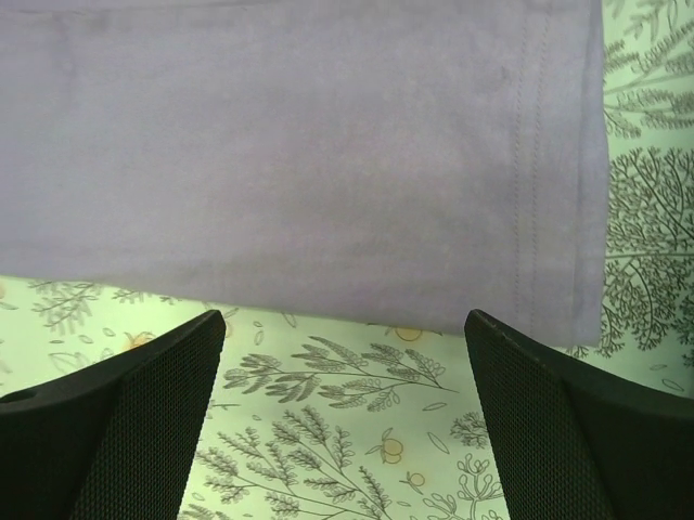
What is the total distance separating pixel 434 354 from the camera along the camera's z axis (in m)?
0.188

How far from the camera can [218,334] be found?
5.64 inches

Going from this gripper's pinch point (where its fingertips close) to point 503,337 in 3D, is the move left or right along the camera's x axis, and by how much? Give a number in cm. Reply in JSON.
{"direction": "right", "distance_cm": 4.4}

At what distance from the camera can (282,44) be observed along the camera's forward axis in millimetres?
173

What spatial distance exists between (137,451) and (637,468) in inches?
3.59

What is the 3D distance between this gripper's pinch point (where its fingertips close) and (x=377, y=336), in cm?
4.7

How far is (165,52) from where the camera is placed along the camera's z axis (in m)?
0.182

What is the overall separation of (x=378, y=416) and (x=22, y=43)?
23.8 cm

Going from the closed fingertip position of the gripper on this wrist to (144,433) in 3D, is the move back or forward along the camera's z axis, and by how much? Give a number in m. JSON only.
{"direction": "back", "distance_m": 0.057}

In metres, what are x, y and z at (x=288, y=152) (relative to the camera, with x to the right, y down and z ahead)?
(-0.025, -0.048, 0.181)

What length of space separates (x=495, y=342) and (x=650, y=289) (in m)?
0.091

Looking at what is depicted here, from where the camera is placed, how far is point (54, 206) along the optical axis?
0.209 meters

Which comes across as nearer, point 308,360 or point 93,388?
point 93,388

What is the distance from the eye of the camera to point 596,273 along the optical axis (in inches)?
6.63

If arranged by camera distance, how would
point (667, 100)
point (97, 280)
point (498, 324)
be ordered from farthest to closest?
point (97, 280), point (667, 100), point (498, 324)

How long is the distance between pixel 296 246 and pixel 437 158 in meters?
0.071

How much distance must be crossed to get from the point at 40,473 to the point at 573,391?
0.089 m

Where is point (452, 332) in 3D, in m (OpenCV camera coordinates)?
(0.046, 0.029, 0.185)

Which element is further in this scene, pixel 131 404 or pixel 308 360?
pixel 308 360

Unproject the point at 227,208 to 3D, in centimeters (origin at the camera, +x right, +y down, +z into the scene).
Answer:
(-5.4, -2.5, 19.2)

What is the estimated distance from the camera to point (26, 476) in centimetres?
6.0

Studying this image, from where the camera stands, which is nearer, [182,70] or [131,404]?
[131,404]

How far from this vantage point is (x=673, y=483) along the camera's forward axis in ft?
0.186

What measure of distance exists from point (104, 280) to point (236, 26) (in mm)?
136

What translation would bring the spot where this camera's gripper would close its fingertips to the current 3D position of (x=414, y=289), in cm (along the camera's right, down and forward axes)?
(3.0, -0.8, 3.4)

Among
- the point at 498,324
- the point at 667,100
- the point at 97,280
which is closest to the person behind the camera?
the point at 498,324

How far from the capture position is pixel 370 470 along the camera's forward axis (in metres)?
0.207
